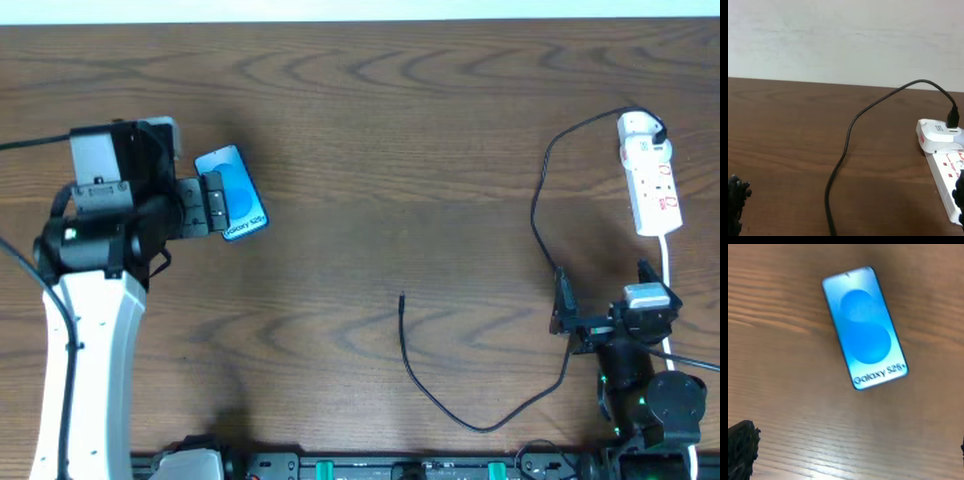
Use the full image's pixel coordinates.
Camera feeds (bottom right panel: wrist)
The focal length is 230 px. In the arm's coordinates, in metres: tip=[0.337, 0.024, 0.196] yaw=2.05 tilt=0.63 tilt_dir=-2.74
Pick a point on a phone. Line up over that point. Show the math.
Phone: pixel (864, 328)
Going straight down, the gripper lands at: (852, 406)
Gap right in the picture ≈ 0.014 m
Gap up in the picture ≈ 0.101 m
Picture right, in the arm's axes = (cos(yaw), sin(yaw)) = (cos(2.05), sin(2.05)) = (-0.461, 0.887)
Picture up, in the arm's axes = (-sin(yaw), cos(yaw)) = (-0.887, -0.461)
Move = gap right * picture right + gap up * picture up = 0.014 * (-0.461, 0.887) + 0.101 * (-0.887, -0.461) = (-0.096, -0.034) m
Target = tip + move = (0.337, 0.024) + (-0.096, -0.034) = (0.241, -0.010) m
Distance to move = sqrt((-0.096)^2 + (-0.034)^2) = 0.102 m
Lined up to begin with (within 0.02 m)? 0.102 >= 0.02, so no
